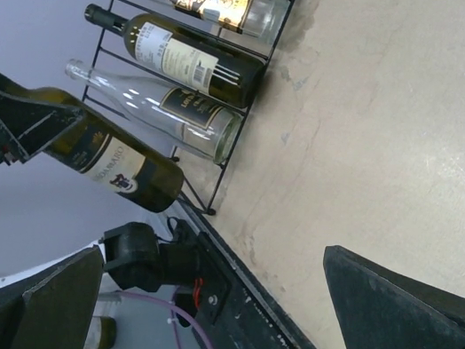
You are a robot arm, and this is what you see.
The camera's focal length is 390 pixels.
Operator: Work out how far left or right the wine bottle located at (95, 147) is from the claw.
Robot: Left 13.7 cm.
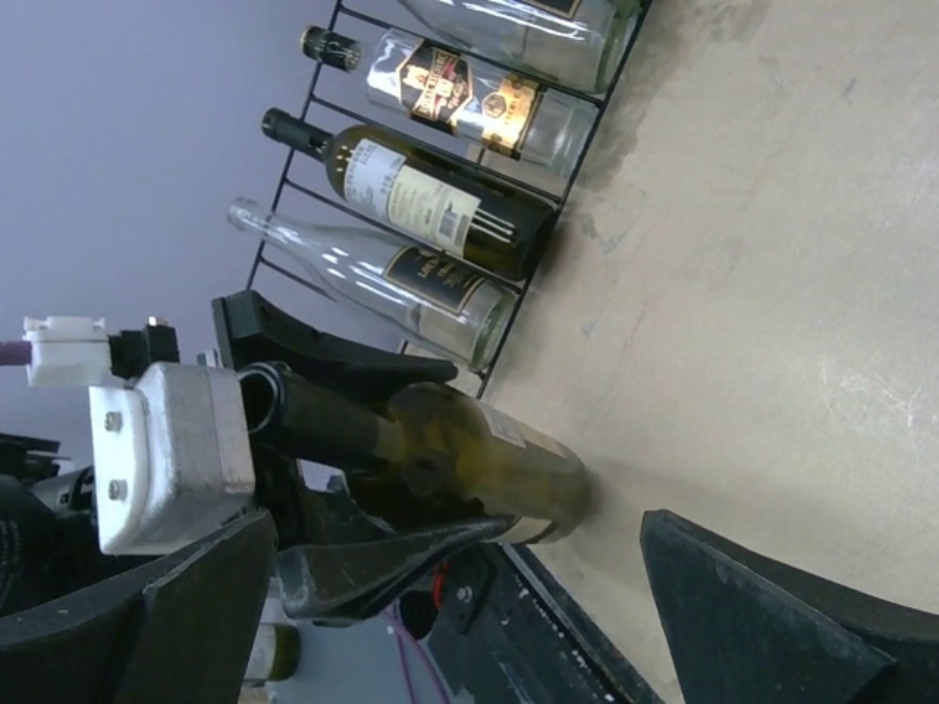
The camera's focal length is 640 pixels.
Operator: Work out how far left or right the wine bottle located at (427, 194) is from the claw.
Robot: Left 2.6 cm.
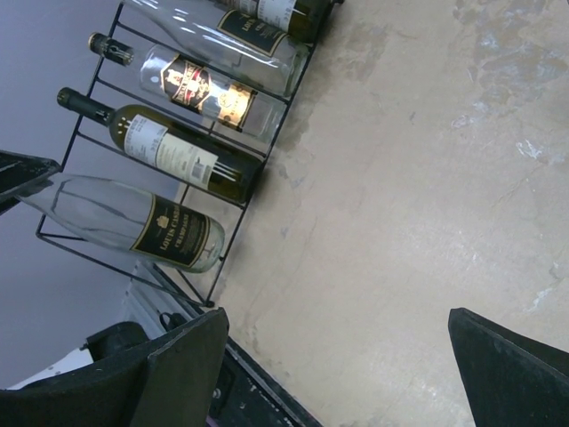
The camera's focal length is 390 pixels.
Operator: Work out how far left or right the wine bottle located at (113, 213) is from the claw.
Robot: Left 26.7 cm.
